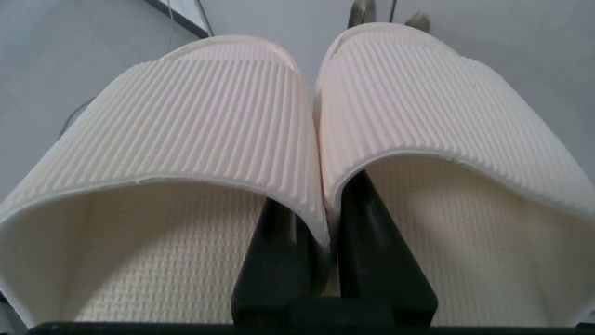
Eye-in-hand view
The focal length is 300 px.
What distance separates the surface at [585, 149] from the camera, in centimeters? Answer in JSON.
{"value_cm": 20.4}
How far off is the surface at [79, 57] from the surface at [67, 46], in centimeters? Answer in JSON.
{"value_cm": 10.6}
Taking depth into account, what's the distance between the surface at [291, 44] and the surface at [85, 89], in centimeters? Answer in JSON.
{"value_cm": 127.2}
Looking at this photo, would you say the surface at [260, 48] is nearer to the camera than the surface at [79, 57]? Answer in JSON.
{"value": true}
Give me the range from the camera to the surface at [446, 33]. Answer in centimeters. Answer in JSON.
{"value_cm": 21.0}
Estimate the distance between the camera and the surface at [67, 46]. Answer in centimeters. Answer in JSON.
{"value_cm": 135.4}
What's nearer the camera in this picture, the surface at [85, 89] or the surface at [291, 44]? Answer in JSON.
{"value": "surface at [291, 44]"}
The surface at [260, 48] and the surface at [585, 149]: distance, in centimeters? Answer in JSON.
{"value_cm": 22.6}
